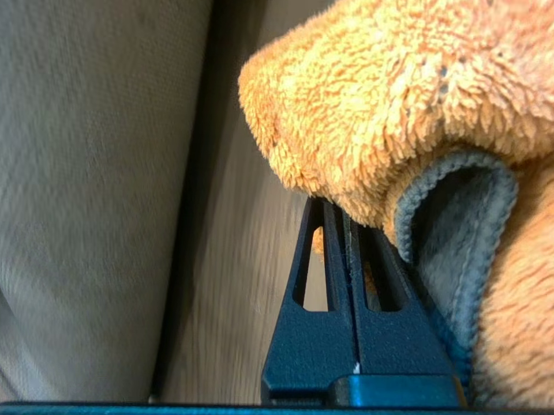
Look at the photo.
Please give distance of the spot at pixel column 23, row 264 from the spot at pixel column 251, row 30. Report lengths in mm. No need to be exact. Tell me briefly. Answer: About 202 mm, straight-line.
Between the spot at pixel column 173, row 178 and the spot at pixel column 6, row 58, what's closest to the camera? Answer in a sentence. Answer: The spot at pixel column 6, row 58 is closer.
How far back from the lens is the spot at pixel column 251, row 30 (mm)? No need to be exact. Tell me briefly. Answer: Depth: 211 mm.
The spot at pixel column 23, row 264 vs the spot at pixel column 6, row 313: is the first one farther from the camera? True or false? Answer: false
Where along the depth axis is the spot at pixel column 27, row 41, counting from the camera (mm)? No need to be exact. Tell me briefly. Answer: Depth: 176 mm.
What's the distance from my viewpoint to the spot at pixel column 217, row 247 (mm)? No need to be exact. Answer in a sentence. Answer: Its depth is about 270 mm.
What is the true 3D distance from the spot at pixel column 6, row 58 to the spot at pixel column 6, row 313 (mm)? No need to be exact. Answer in a sentence. Answer: I'd say 199 mm.
